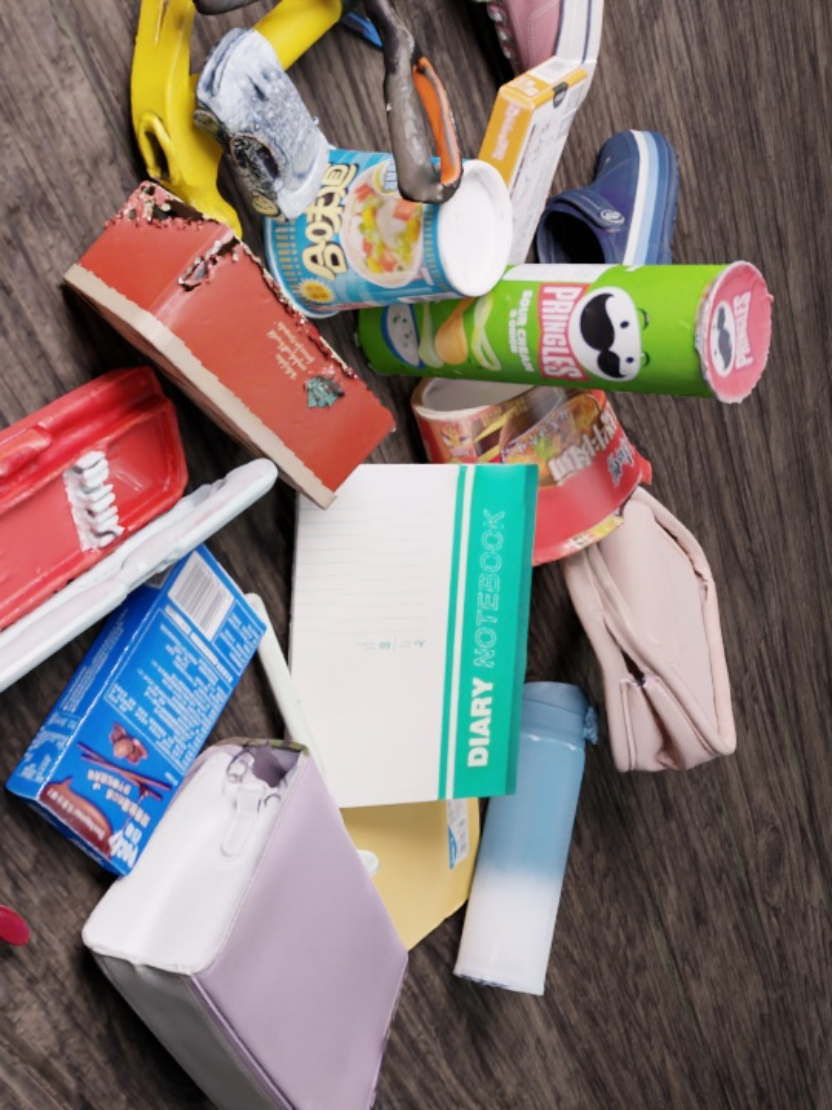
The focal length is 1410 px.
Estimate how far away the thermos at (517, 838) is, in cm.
101.5
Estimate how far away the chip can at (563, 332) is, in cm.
78.8
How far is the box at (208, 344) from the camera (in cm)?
69.1
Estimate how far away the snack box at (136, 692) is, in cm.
72.2
